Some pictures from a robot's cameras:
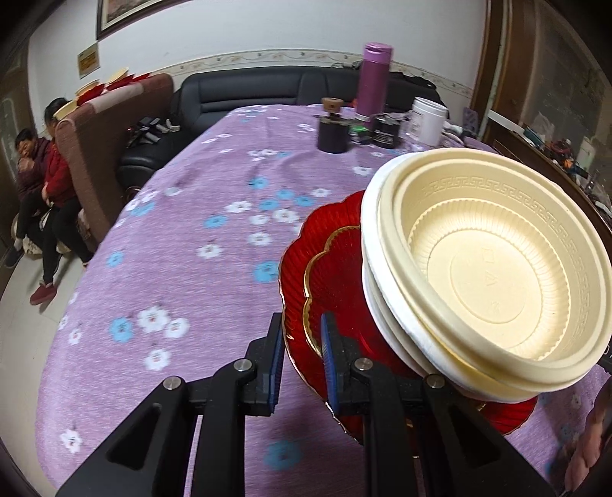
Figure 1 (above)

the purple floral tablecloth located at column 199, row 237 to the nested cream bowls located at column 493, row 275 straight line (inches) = 10
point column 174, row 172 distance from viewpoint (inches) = 11
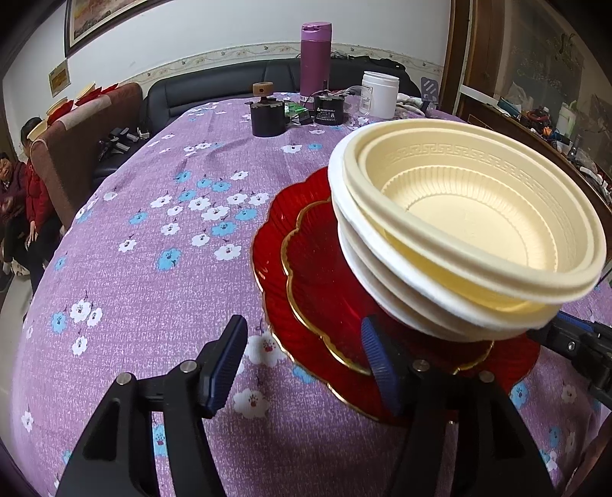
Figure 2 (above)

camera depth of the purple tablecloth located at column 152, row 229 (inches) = 8
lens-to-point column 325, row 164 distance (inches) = 11
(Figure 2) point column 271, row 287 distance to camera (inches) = 4
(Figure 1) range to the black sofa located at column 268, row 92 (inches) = 45
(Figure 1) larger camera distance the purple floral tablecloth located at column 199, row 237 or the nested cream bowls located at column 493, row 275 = purple floral tablecloth
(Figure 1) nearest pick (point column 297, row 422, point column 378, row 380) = point column 378, row 380
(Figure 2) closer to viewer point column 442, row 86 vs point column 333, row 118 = point column 333, row 118
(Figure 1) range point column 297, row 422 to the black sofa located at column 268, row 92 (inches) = 60
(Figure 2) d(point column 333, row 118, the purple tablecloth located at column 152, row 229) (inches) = 14
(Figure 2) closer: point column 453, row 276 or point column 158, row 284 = point column 453, row 276
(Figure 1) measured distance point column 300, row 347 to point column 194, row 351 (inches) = 3
